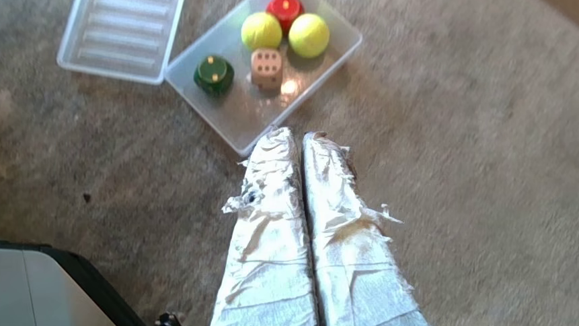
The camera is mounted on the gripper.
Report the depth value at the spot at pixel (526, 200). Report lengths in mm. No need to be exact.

Close to 712 mm.

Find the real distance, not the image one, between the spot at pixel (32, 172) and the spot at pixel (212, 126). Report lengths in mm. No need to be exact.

About 298 mm apart.

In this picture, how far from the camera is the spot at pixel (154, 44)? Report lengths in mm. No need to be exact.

724 mm or so.

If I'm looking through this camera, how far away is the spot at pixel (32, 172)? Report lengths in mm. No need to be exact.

Roughly 668 mm.

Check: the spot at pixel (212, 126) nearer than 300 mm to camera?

No.

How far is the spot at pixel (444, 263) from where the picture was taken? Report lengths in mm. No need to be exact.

About 679 mm.

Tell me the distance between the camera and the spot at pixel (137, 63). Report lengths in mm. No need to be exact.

715 mm.

